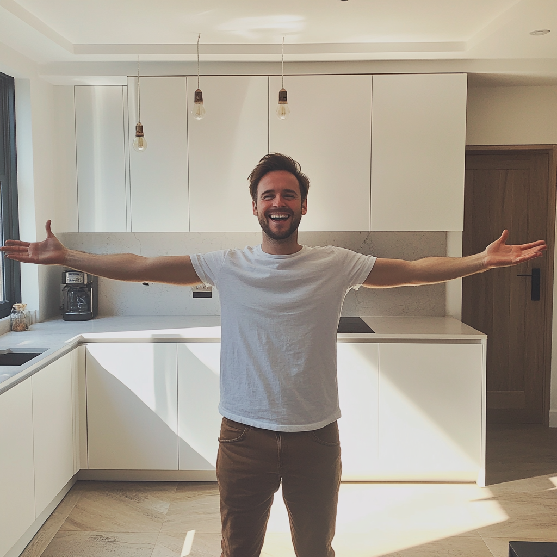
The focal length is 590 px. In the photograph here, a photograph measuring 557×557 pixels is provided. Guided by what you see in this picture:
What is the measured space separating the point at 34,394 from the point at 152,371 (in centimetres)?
77

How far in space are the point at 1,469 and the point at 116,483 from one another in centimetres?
119

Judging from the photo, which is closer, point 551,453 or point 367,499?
point 367,499

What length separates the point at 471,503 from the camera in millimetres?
3273

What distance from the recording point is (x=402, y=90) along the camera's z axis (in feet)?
11.9

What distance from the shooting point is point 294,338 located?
1.75m

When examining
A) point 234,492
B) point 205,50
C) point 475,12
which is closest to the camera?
point 234,492

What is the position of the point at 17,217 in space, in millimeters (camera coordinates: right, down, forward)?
(-1673, -389, 3758)

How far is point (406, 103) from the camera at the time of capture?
11.9 ft

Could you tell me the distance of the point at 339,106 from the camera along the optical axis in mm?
3631

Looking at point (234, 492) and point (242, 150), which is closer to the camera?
point (234, 492)

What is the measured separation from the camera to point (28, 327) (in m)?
3.67

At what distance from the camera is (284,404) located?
1.73 metres

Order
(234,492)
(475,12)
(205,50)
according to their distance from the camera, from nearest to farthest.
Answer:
(234,492) < (475,12) < (205,50)

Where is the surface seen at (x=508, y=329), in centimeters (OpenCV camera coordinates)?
(179, 40, 455)

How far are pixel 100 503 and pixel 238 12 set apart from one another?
272 cm

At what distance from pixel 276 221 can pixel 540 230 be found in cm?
332

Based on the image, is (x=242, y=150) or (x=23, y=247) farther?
(x=242, y=150)

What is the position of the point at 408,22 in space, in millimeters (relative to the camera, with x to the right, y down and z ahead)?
(681, -1341, 3064)

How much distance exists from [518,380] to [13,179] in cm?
392

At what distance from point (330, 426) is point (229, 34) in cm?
237

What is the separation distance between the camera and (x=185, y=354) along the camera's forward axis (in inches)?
136

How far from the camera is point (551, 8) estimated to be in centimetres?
274
